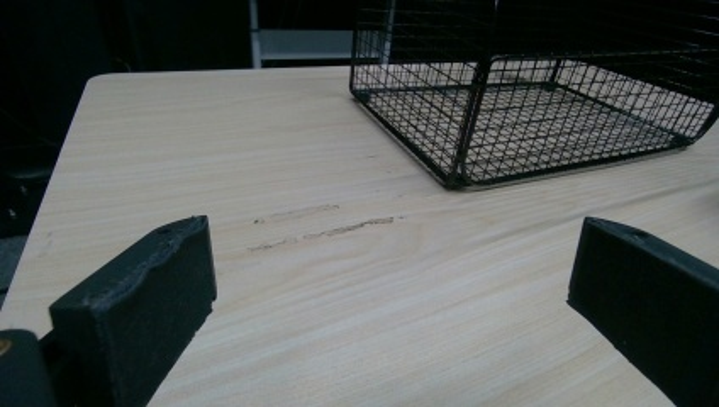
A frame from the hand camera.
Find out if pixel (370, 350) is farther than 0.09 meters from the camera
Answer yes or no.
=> yes
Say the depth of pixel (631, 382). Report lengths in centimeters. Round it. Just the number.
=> 16
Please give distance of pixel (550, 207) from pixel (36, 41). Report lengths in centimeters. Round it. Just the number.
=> 156
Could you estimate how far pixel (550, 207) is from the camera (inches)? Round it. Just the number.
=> 11
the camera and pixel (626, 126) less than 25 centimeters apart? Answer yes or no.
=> no
